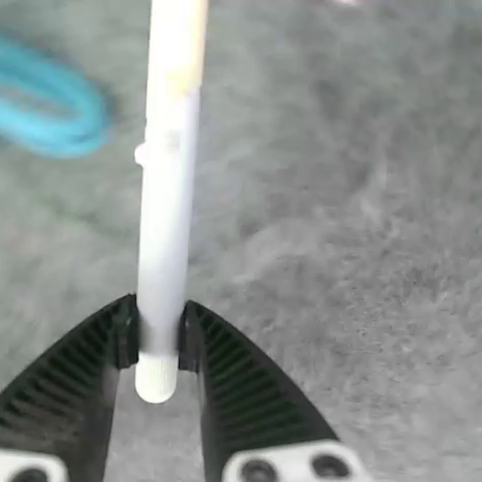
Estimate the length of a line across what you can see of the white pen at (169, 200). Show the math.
Actual size ≈ 1.3 cm
Edge pixels: (142, 198), (192, 202)
Size in the image = sqrt((192 - 142)^2 + (202 - 198)^2) = 50 px
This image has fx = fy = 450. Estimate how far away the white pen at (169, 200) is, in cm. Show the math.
Distance from the camera = focal length * actual size / size in the image = 450 * 1.3 / 50 = 11.7 cm
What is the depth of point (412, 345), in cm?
22.9
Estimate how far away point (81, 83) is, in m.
0.174
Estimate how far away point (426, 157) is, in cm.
18.3
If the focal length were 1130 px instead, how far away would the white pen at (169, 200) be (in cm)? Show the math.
Distance from the camera = focal length * actual size / size in the image = 1130 * 1.3 / 50 = 29.4 cm
